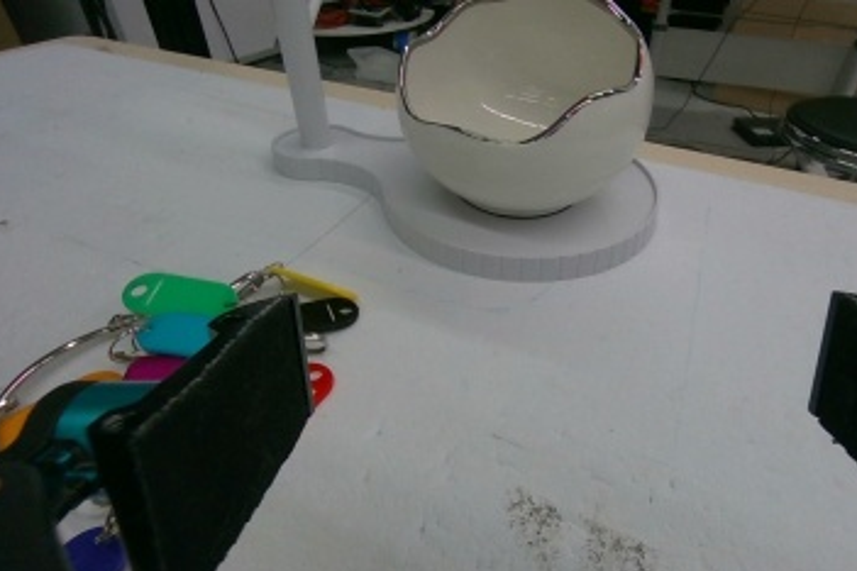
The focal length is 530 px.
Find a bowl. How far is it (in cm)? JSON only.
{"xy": [523, 103], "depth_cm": 32.2}
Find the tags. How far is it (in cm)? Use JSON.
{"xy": [169, 320], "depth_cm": 21.6}
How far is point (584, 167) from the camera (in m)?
0.253
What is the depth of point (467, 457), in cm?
19.1
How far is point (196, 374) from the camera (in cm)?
6.4
